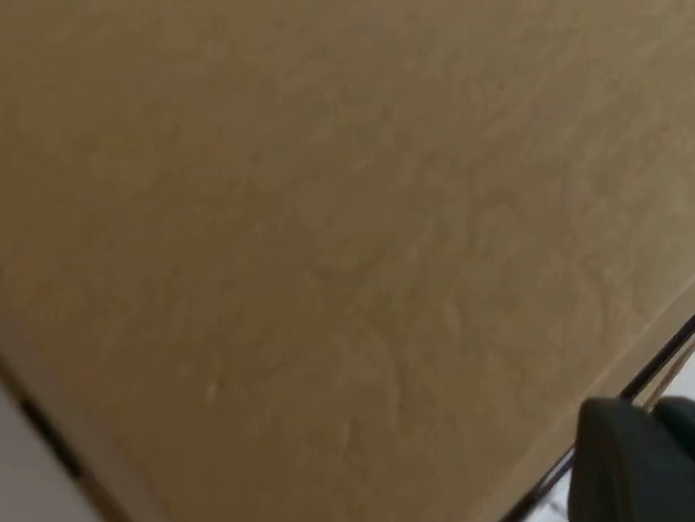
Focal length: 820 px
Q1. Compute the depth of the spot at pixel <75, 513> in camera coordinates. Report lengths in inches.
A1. 18.6 in

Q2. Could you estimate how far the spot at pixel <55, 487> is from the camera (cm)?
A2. 48.1 cm

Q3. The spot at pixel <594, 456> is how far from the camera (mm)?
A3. 107 mm

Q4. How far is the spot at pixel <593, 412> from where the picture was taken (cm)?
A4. 11.2 cm

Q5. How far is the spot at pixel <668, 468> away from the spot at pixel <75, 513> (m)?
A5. 0.444 m

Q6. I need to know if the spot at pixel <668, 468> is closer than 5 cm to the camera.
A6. no

